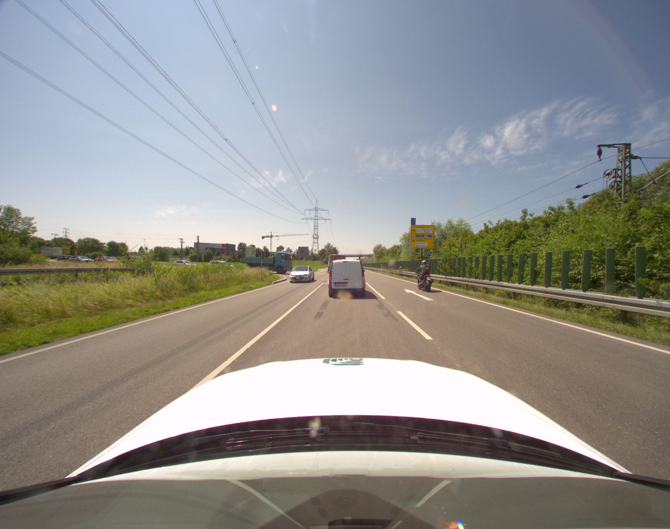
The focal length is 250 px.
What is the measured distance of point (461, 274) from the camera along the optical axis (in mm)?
15146

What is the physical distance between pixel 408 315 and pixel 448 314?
4.01 feet

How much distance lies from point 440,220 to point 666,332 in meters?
24.7

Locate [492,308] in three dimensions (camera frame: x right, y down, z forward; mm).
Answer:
(5201, 1512, 8549)

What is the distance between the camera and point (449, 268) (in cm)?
1594

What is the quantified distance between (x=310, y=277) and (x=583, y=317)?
18.5 m

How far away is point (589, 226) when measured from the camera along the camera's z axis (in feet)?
33.7

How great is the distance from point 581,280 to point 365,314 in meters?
7.94

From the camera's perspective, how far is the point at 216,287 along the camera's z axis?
629 inches

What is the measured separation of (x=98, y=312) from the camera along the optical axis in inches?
323

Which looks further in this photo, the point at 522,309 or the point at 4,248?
the point at 4,248

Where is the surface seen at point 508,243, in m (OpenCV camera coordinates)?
(10.18, -1.13, 15.09)

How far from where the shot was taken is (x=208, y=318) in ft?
24.2

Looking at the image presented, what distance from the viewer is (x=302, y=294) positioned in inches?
510

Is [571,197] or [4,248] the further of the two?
[4,248]

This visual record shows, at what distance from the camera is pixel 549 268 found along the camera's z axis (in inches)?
406

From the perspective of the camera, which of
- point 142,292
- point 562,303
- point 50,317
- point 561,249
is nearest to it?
point 50,317

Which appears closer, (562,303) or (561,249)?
(562,303)

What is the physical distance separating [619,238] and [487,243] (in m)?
8.63

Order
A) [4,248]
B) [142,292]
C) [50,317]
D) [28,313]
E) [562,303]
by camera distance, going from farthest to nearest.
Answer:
[4,248]
[142,292]
[562,303]
[50,317]
[28,313]

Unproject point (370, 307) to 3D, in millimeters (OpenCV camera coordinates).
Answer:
(1083, 1546, 8764)

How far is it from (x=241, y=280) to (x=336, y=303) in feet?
40.8

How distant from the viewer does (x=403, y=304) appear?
9353 millimetres
